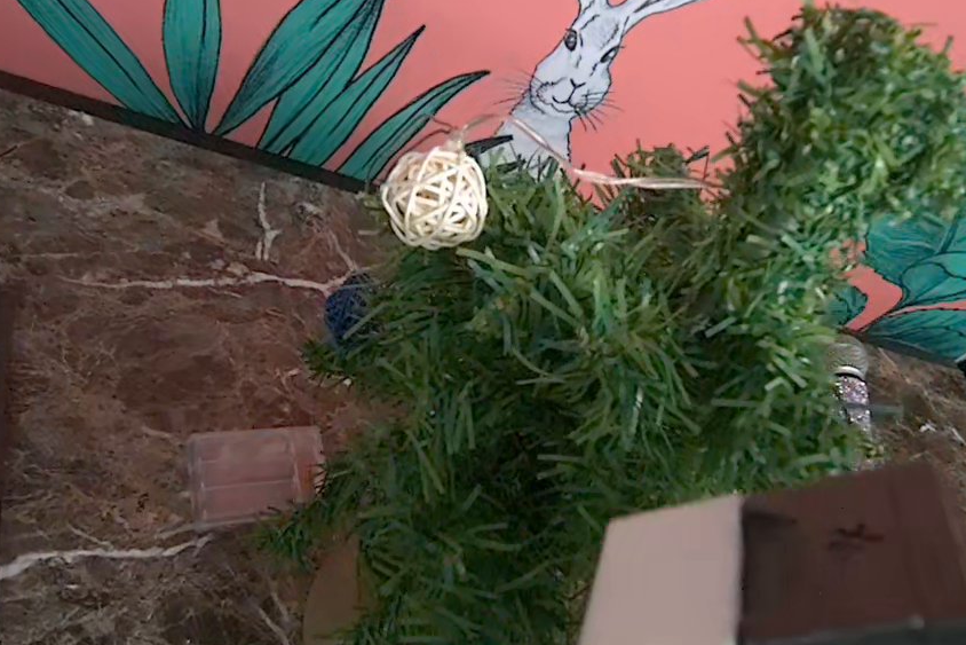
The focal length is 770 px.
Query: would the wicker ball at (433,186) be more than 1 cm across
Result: yes
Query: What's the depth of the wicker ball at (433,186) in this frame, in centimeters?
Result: roughly 23.1 cm
